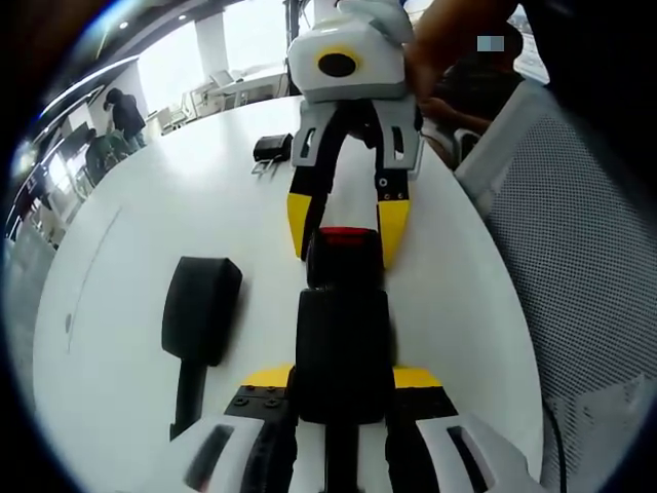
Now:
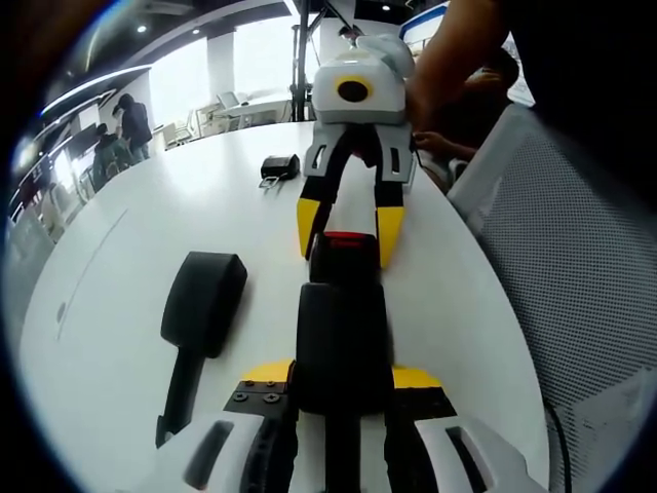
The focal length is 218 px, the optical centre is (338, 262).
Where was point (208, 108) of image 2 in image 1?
[202, 88]
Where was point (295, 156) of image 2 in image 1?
[289, 136]
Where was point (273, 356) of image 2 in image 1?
[273, 360]
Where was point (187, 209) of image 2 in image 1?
[180, 201]
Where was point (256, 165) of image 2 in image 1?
[250, 147]
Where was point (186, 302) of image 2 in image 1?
[182, 312]
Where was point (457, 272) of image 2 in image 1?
[464, 263]
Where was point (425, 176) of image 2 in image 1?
[431, 152]
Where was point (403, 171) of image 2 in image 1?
[408, 153]
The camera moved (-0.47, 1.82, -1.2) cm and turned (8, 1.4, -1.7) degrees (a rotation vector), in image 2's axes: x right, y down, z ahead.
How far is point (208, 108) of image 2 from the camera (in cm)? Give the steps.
Same point in image 1: (202, 88)
Lens distortion: too large to triangulate
Depth: about 272.1 cm
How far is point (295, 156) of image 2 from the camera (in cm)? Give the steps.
Same point in image 1: (289, 136)
Lens distortion: too large to triangulate
Depth: about 28.4 cm
